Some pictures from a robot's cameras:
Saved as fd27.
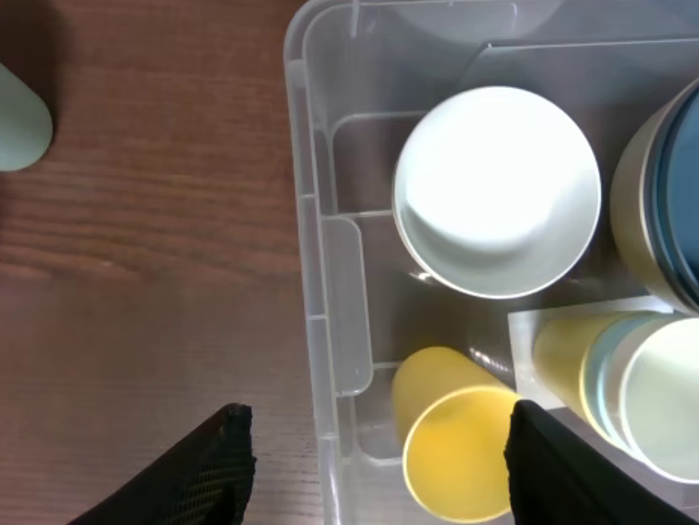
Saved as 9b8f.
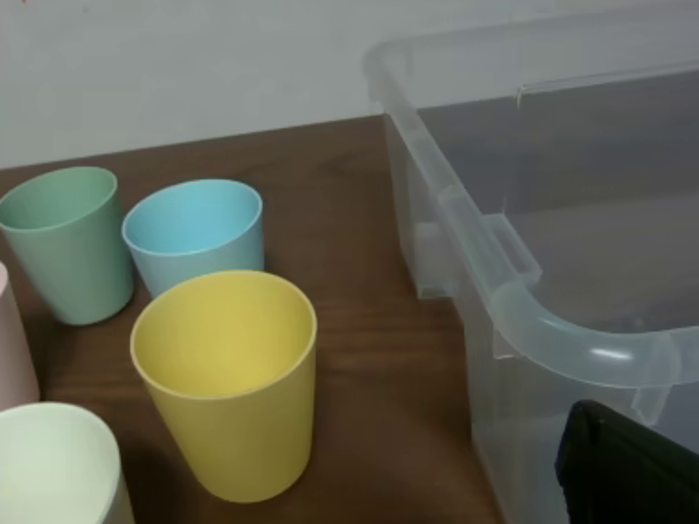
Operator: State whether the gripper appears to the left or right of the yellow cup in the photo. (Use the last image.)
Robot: right
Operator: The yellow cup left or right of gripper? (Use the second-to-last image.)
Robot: right
